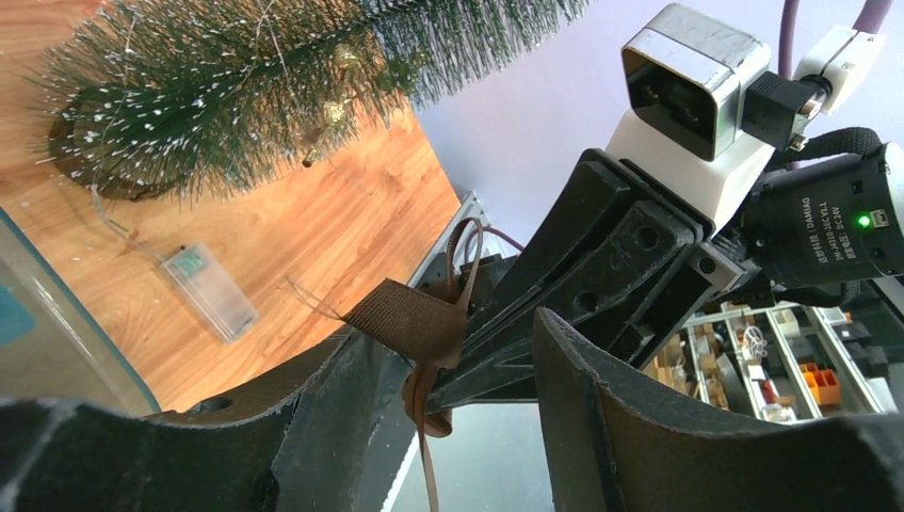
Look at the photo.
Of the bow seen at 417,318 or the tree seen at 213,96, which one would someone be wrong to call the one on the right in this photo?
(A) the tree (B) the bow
(A)

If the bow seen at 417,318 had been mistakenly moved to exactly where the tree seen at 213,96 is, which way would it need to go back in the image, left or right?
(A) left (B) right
(B)

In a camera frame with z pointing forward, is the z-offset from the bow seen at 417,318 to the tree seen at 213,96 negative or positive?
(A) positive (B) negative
(A)

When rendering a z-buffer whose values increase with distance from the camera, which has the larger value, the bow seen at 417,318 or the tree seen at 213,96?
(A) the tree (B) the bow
(A)

